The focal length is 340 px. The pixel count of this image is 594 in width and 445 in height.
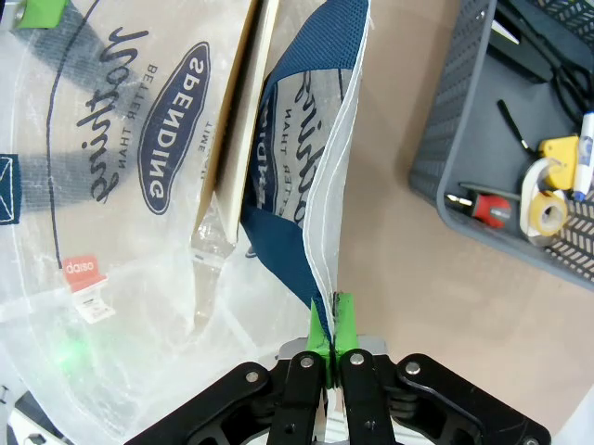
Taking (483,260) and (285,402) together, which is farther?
(483,260)

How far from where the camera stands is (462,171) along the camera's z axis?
0.329 m

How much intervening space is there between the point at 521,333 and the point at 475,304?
11.0 cm

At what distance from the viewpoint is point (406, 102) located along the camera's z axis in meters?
0.338

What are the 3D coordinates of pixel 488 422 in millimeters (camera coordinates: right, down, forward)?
(50, 50, 67)

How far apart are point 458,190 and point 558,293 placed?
0.852 feet

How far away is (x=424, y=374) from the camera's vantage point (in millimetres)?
88

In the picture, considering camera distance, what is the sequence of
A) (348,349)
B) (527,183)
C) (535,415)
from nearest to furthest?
(348,349), (527,183), (535,415)

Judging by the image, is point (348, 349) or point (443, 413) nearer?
point (443, 413)

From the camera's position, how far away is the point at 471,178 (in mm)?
329

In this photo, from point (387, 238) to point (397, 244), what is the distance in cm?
1.4

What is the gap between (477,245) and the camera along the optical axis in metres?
0.371

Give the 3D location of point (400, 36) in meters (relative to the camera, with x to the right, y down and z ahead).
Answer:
(0.115, -0.215, 0.321)

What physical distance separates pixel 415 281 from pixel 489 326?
0.143 m

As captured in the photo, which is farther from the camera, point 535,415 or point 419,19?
point 535,415

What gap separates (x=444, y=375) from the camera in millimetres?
86

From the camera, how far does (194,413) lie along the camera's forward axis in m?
0.079

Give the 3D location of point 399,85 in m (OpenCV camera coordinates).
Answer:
(0.111, -0.157, 0.334)

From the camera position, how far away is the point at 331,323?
4.76 inches

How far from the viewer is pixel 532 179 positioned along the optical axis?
0.306 m

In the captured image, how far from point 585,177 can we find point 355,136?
0.901 feet

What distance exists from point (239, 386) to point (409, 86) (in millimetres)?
347

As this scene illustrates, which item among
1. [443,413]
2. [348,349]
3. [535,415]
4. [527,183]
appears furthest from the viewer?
[535,415]
